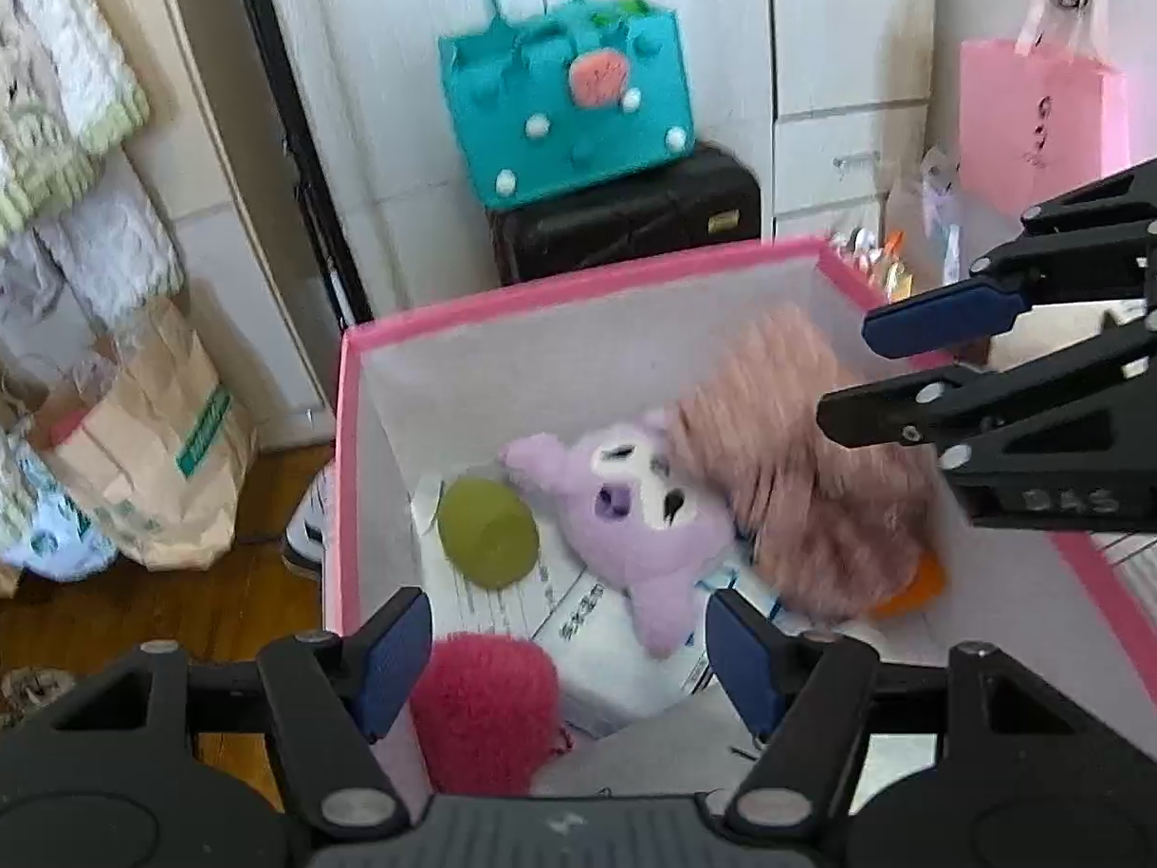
- what sideways direction should the pink bag @ (x=1042, y=120) move in to be centred in the image horizontally?
- Left
- Which way must the orange ball @ (x=914, y=594) move to reach the pink box @ (x=559, y=286), left or right?
- Left
- How should the green ball @ (x=487, y=532) be displaced, using the camera's left/right, up/down and forward/back directions, so that it sits where the pink box @ (x=559, y=286) is? I need it in mm. A rough figure will do.
- 29 millimetres to the right / 99 millimetres up / 10 millimetres back
- From the purple plush @ (x=644, y=518) to the teal bag @ (x=568, y=105): what is the 3D move in camera-relative left/right, up/down and forward/back? I need it in mm. A rough figure will do.
- 24 millimetres to the left / 425 millimetres up / 515 millimetres forward
- To move the red fluffy toy @ (x=485, y=712) onto the spot where the teal bag @ (x=568, y=105) is, which way and how far in camera left/right, up/down and forward/back? I need it in mm. A rough figure will do.
- 32 millimetres to the right / 483 millimetres up / 565 millimetres forward
- Toward the orange ball @ (x=914, y=594), does the black case @ (x=625, y=224) need to move up or down in the image?
- Down
